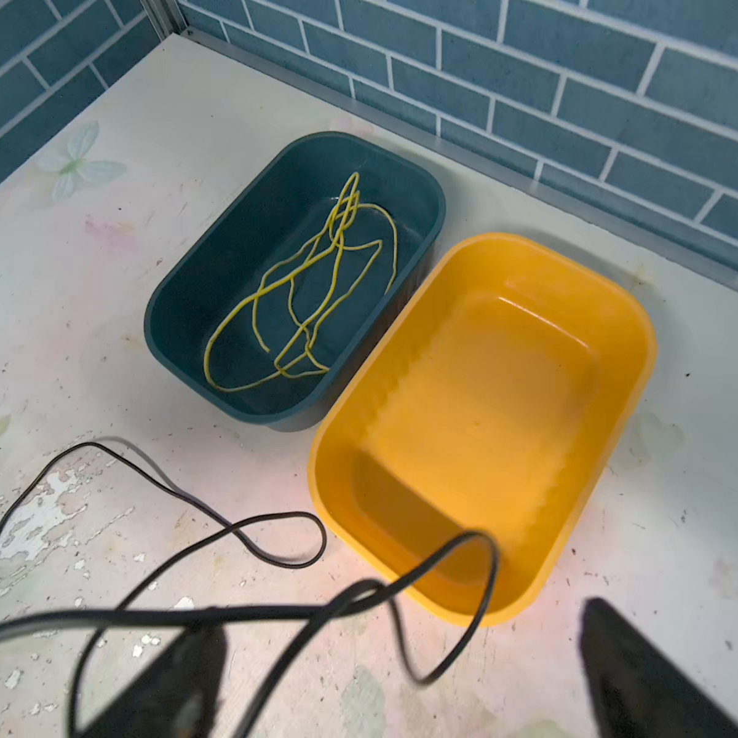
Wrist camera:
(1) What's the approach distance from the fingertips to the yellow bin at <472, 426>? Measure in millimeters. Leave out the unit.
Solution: 224
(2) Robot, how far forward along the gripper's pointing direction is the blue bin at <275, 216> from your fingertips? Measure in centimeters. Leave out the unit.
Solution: 35.5
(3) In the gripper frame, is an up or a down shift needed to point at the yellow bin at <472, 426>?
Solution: down
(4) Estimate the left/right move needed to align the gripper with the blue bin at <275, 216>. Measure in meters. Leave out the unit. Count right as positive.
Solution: -0.111
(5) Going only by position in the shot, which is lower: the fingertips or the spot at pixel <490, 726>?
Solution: the spot at pixel <490, 726>
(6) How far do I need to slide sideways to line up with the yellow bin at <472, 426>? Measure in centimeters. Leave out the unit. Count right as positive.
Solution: 6.3
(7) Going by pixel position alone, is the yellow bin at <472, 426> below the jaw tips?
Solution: no
